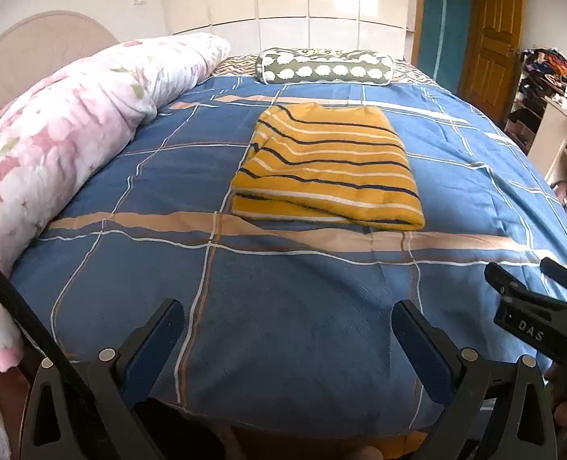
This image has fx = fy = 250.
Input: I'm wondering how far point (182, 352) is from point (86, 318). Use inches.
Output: 5.1 in.
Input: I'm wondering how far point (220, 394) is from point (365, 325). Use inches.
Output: 5.1 in.
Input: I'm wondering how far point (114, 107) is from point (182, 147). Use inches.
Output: 7.0 in.
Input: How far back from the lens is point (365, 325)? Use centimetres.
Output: 18.6 cm.
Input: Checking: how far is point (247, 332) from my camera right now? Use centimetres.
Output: 18.9 cm.
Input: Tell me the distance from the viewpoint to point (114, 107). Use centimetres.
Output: 35.7 cm.
